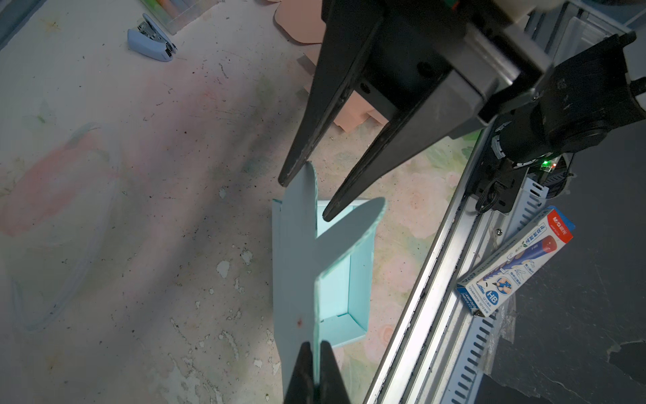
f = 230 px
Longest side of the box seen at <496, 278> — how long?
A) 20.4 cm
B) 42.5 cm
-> A)
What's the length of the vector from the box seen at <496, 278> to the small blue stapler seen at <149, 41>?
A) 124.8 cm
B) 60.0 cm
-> B)
